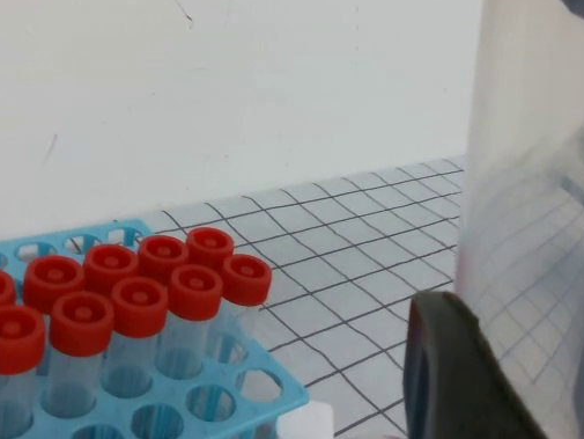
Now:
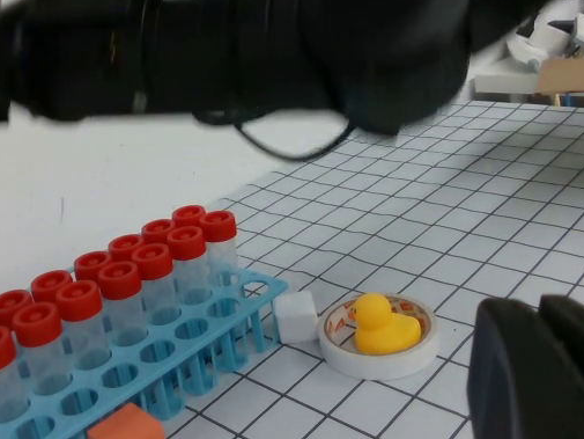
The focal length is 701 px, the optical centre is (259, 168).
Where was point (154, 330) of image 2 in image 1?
[104, 404]
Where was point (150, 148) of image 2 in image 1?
[189, 117]
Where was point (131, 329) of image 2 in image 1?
[72, 396]
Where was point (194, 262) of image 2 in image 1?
[196, 325]
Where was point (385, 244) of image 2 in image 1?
hidden
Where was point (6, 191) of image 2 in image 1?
out of view
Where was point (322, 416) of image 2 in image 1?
out of view
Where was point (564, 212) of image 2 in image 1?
out of view
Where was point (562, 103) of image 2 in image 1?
out of view
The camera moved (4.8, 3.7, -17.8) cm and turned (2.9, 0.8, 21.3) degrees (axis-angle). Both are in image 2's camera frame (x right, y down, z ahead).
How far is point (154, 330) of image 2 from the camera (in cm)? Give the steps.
Match in image 1: (104, 404)
Lens distortion: small
With the camera's turn undone = (104, 404) rotated by (-2.9, -0.8, -21.3) degrees = (196, 487)
Parallax in y = 487 - 330 = 157 px
Pixels from centre = 487 - 168 = 319 px
Depth = (focal length × move down - pixels from centre × move ahead) / parallax = (701 × 3.7 - 319 × (-17.8)) / 157 = (2593.7 - (-5678.2)) / 157 = 8271.9 / 157 = 52.7 cm
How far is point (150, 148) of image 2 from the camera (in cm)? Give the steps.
Match in image 1: (189, 117)
Lens distortion: small
With the camera's turn undone = (189, 117) rotated by (-2.9, -0.8, -21.3) degrees = (172, 182)
Parallax in y = 182 - 148 = 34 px
Pixels from centre = 182 - 168 = 14 px
Depth = (focal length × move down - pixels from centre × move ahead) / parallax = (701 × 3.7 - 14 × (-17.8)) / 34 = (2593.7 - (-249.2)) / 34 = 2842.9 / 34 = 83.6 cm
